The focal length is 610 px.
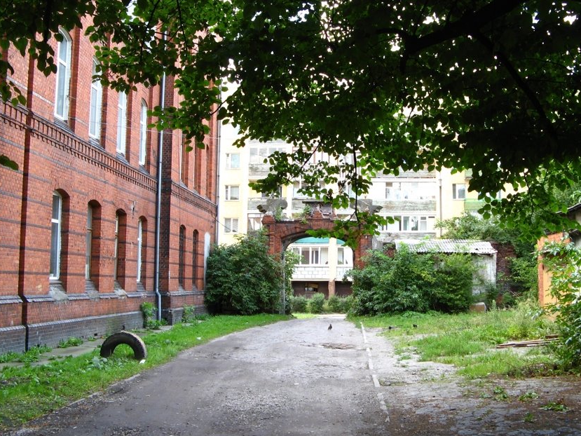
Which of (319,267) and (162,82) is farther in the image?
(319,267)

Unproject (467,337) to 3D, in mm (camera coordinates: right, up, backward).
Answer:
(4761, -3207, -16219)

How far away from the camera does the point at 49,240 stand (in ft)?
48.0

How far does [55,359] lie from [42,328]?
1.88 meters

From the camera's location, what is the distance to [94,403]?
8758 mm

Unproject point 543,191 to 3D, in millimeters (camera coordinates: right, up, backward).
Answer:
(4018, 417, -9544)

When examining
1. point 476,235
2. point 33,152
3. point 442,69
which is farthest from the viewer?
point 476,235

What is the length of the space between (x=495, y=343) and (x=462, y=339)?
100 centimetres

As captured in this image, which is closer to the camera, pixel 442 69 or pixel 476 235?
pixel 442 69

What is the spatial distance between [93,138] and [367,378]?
11.0 metres

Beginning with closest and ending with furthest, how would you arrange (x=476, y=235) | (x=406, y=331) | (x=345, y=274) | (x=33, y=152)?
(x=33, y=152) < (x=406, y=331) < (x=345, y=274) < (x=476, y=235)

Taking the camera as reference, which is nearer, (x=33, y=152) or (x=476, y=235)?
(x=33, y=152)

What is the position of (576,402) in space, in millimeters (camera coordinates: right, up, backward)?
(3890, -2502, -8191)

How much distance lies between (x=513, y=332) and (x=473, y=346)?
6.96 ft

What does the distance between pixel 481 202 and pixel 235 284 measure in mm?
22748

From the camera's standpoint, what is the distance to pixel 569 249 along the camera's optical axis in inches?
420

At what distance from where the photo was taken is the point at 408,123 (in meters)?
9.89

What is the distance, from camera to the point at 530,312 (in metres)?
11.5

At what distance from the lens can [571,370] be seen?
10.5 meters

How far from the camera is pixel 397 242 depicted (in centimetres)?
3109

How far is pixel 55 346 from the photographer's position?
46.7 ft

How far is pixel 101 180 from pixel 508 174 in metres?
12.4

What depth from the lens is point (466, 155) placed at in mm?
8436
